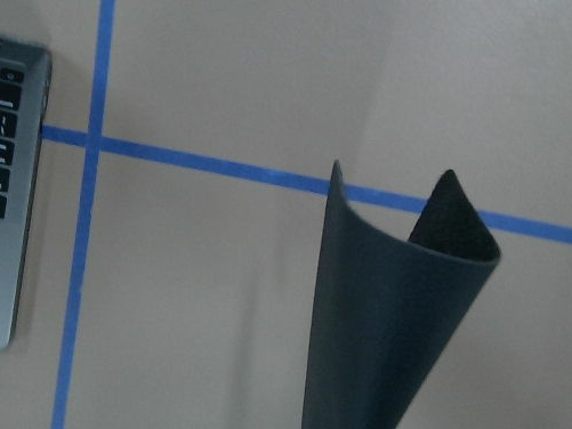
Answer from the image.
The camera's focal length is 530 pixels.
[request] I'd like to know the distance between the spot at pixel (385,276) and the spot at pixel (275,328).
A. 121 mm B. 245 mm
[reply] B. 245 mm
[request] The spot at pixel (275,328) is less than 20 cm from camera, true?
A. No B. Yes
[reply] A. No
